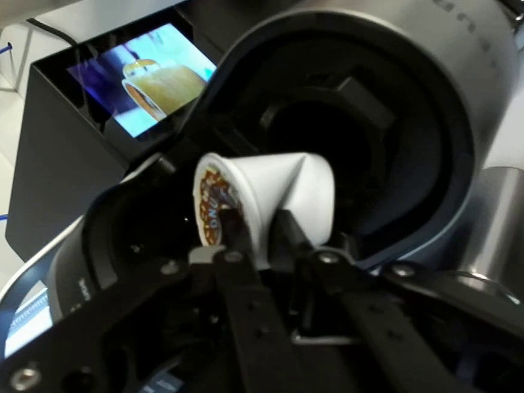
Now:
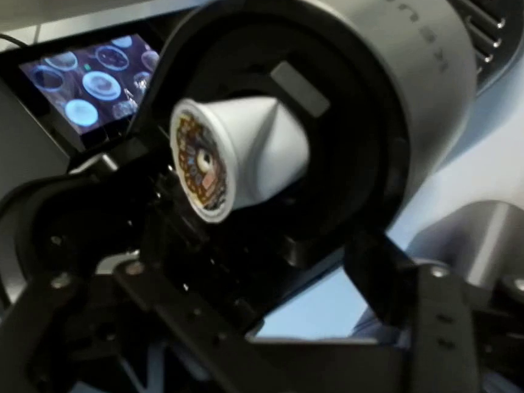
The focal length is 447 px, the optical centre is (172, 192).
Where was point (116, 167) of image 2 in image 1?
[174, 169]
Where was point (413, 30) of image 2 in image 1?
[471, 42]
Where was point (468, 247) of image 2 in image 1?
[483, 214]
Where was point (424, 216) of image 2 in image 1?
hidden
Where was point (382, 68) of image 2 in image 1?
[452, 89]
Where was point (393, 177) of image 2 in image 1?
[454, 184]
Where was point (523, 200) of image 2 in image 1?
out of view
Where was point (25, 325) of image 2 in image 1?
on the gripper
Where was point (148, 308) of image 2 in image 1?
on the gripper
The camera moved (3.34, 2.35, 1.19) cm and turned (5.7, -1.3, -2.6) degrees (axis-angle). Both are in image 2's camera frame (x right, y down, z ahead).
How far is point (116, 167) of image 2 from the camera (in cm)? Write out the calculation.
In image 1: (174, 169)
Lens distortion: small
Without the rotation = (174, 169) rotated by (-5.7, 1.3, 2.6) degrees = (184, 214)
Shift in x = 184 - 116 = 68 px
Pixels from centre = 184 - 172 = 12 px
Depth = (focal length · move right - pixels from centre · move ahead) / shift = (447 · 3.34 - 12 · 1.19) / 68 = (1492.98 - 14.28) / 68 = 1478.7 / 68 = 21.7 cm
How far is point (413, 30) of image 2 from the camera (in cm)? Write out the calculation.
In image 1: (471, 42)
Lens distortion: small
Without the rotation = (471, 42) rotated by (-5.7, 1.3, 2.6) degrees = (483, 102)
Shift in y = 102 - 30 = 72 px
Pixels from centre = 102 - 192 = -90 px
Depth = (focal length · move down - pixels from centre · move ahead) / shift = (447 · 2.35 - (-90) · 1.19) / 72 = (1050.45 - (-107.1)) / 72 = 1157.55 / 72 = 16.1 cm
